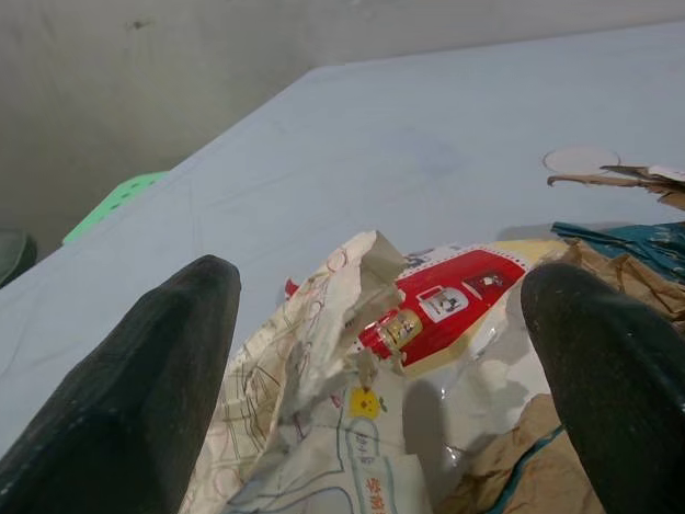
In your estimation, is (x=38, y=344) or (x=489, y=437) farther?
(x=38, y=344)

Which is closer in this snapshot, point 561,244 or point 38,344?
point 561,244

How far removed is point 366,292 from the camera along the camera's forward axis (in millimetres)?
126

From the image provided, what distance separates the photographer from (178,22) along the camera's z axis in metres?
0.836

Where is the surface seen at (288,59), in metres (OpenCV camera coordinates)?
(-0.102, -0.374, 0.834)

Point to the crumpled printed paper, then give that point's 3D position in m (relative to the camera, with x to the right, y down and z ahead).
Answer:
(311, 422), at (-0.008, 0.045, 0.121)

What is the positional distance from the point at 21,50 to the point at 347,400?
3.951 feet

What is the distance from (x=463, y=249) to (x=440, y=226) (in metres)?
0.053

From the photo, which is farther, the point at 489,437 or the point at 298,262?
the point at 298,262

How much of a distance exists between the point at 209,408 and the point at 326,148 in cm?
38.7

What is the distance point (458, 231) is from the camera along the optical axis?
280 millimetres

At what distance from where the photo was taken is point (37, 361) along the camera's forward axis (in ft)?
0.850

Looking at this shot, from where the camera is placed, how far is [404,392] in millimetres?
158

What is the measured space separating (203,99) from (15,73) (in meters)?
0.493

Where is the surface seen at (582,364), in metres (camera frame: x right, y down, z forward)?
(0.042, 0.019, 0.076)

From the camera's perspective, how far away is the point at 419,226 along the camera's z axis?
293 millimetres

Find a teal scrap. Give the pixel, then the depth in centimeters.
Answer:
(619, 238), 20.6 centimeters

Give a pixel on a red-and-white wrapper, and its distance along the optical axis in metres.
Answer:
[455,301], 0.187 metres

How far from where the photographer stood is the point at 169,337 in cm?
6.7

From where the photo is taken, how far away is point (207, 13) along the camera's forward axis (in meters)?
0.820
